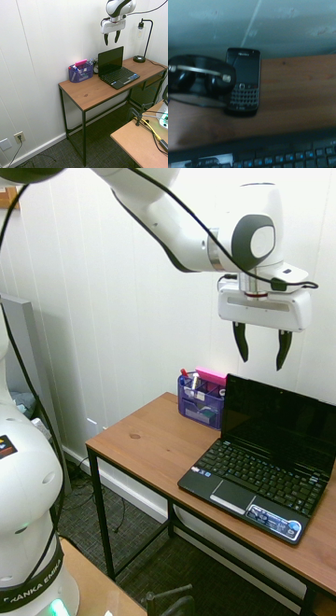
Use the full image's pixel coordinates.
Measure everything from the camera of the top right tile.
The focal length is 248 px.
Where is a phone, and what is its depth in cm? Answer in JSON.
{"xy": [243, 80], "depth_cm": 41.8}
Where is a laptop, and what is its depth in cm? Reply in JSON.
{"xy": [280, 155], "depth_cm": 38.4}
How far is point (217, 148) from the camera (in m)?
0.381
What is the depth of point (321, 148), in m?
0.392
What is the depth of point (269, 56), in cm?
55.3
